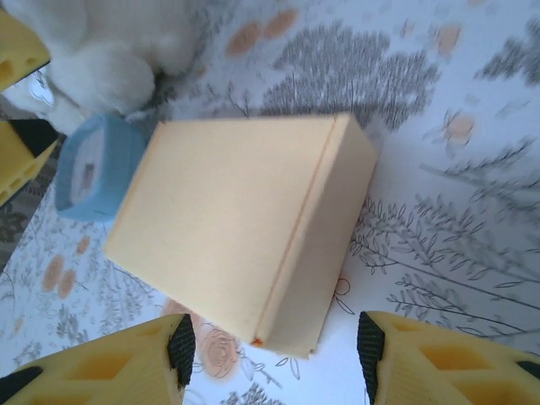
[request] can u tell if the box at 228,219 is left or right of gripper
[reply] It's left for the box at 228,219.
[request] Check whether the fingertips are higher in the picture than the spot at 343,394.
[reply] Yes.
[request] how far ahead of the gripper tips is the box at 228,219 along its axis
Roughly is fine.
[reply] 0.07 meters along the approach axis.
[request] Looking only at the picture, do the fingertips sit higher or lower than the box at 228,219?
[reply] The fingertips are lower in the picture.
